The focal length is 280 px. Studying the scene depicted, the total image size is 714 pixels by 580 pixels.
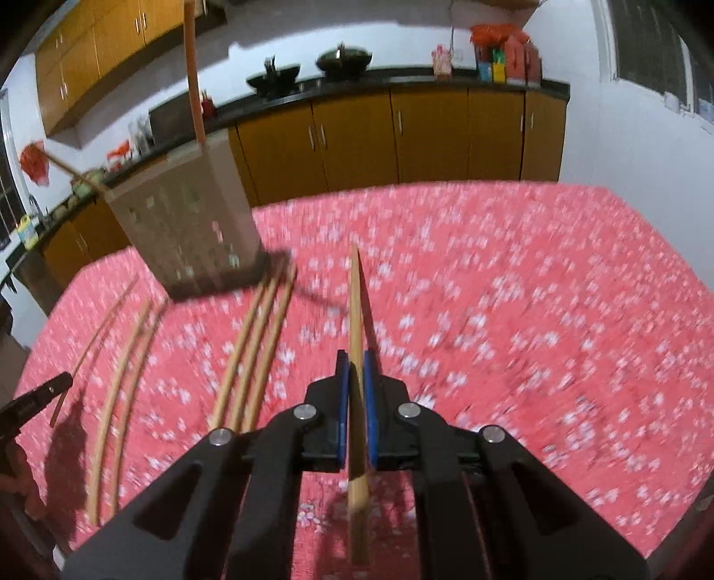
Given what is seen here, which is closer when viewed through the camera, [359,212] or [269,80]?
[359,212]

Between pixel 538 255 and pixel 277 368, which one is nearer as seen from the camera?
pixel 277 368

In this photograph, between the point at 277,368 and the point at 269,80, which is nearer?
the point at 277,368

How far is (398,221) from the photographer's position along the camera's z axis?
31.2 cm

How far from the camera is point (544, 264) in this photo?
0.752 feet

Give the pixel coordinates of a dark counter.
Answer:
(401, 77)

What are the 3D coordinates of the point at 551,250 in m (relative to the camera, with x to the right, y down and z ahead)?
(0.214, -0.044, 0.243)

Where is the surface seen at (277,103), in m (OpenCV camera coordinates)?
(-0.372, -0.885, 1.033)

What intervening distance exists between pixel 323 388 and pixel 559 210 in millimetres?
402

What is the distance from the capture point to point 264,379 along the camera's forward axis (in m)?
0.18

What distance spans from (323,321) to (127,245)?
1.91 meters

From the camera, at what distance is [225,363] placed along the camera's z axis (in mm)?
197

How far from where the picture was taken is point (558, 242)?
0.25m

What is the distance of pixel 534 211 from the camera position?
1.002ft

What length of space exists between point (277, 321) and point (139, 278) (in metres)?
0.28

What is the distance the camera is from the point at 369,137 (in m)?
1.21

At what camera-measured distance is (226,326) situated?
22.7cm

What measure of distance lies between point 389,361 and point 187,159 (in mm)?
216
